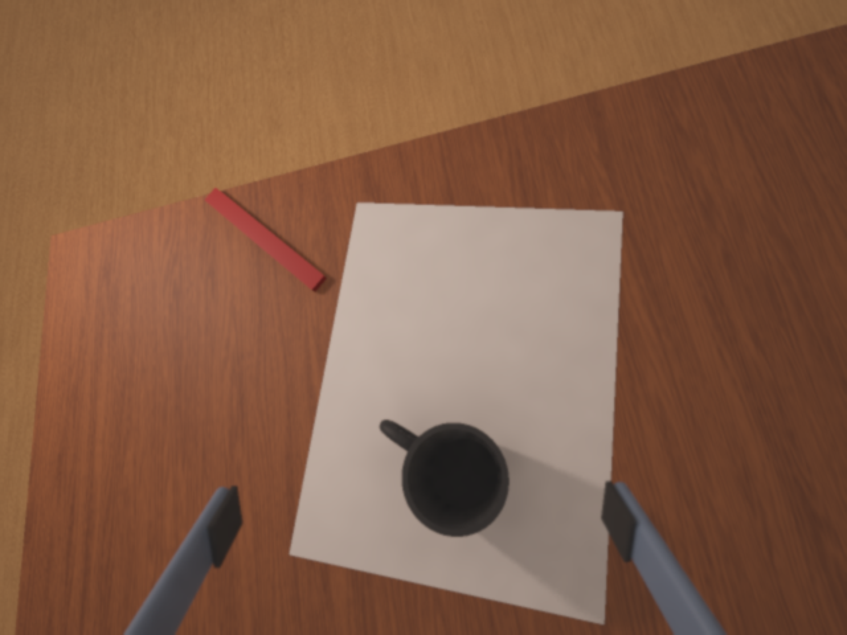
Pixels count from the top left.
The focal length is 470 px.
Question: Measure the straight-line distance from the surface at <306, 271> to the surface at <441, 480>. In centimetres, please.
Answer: 21.9 cm

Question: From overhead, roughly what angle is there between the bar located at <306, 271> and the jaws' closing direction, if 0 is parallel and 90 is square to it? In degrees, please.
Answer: 41 deg

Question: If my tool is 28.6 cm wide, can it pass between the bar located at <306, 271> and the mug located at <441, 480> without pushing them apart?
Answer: nope

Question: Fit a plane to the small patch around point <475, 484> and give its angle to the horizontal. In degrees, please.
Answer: 0 deg

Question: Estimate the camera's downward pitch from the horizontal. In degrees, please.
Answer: 71 deg

